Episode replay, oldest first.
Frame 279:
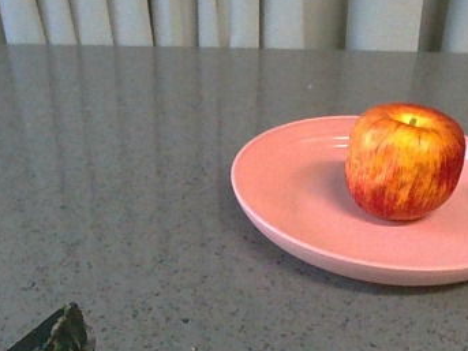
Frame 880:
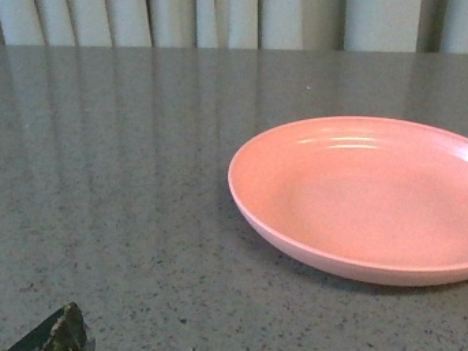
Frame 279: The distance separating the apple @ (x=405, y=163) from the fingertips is 21.4cm.
